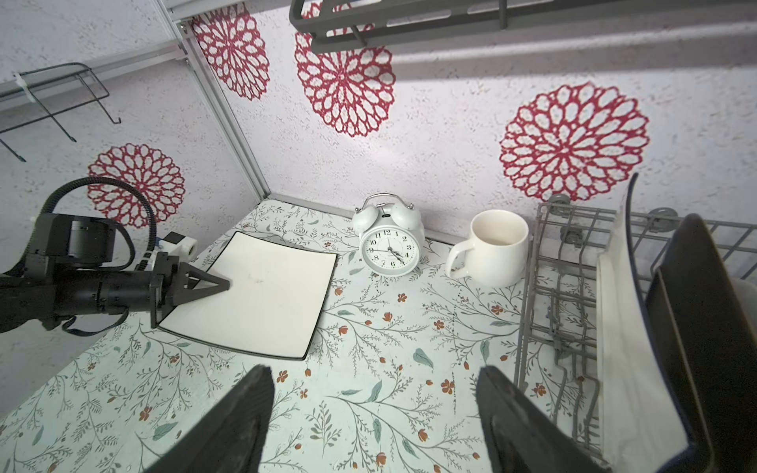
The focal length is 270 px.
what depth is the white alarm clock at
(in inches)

16.2 inches

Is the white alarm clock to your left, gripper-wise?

no

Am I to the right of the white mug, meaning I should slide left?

no

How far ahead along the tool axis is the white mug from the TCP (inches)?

10.4 inches

